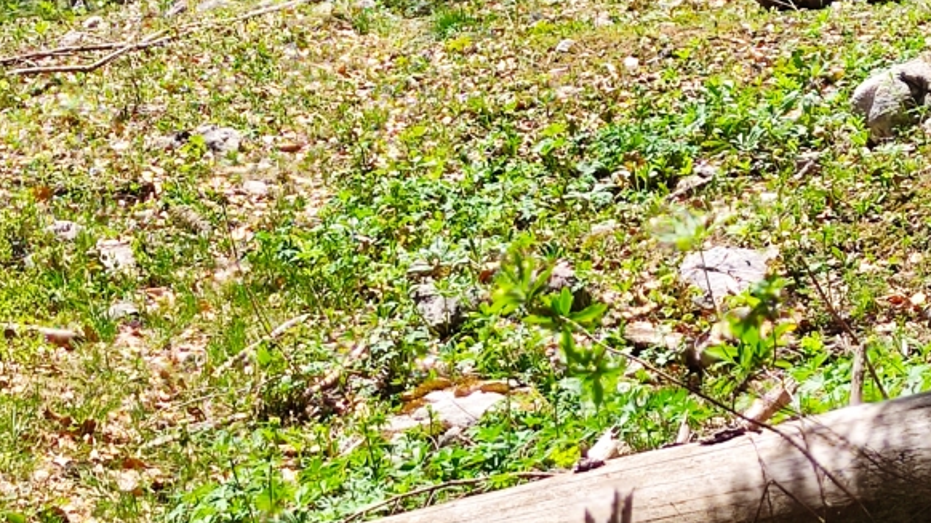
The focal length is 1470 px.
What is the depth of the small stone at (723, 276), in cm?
626.2
